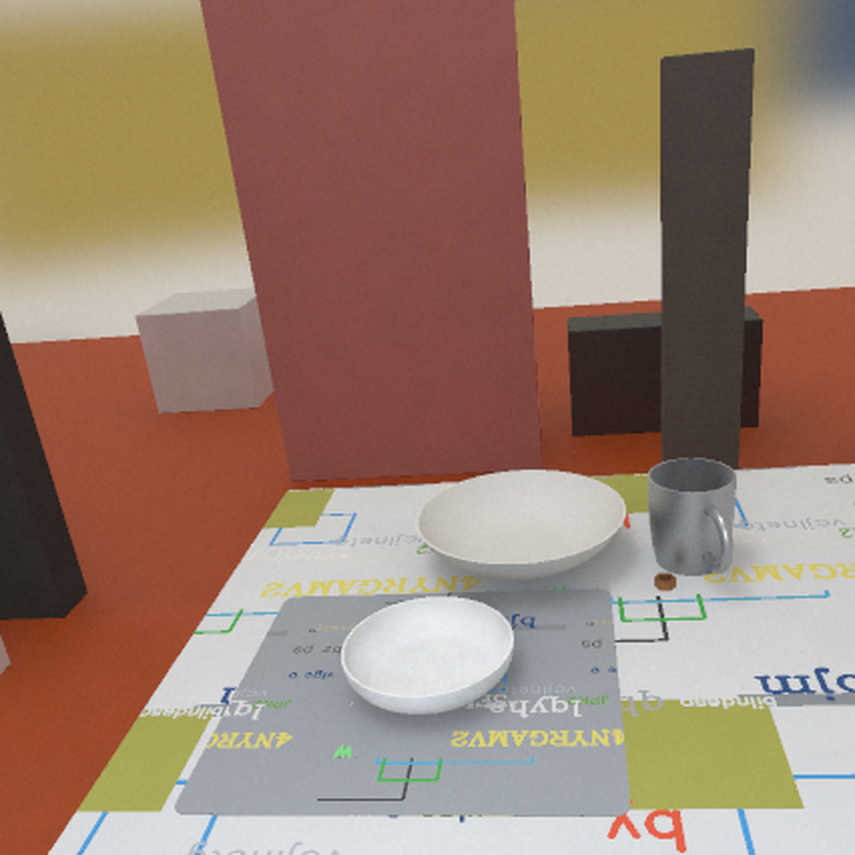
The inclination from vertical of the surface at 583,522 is 56 deg.
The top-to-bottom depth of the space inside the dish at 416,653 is 26mm.
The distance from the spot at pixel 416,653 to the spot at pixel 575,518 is 236mm.
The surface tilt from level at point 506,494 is 47 deg.
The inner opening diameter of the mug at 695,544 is 69mm.
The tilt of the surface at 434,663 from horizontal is 0 deg.
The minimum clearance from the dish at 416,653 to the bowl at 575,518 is 36mm.
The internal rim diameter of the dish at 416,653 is 123mm.
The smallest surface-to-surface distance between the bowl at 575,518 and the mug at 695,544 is 20mm.
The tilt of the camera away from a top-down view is 70 deg.
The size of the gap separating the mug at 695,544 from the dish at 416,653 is 168mm.
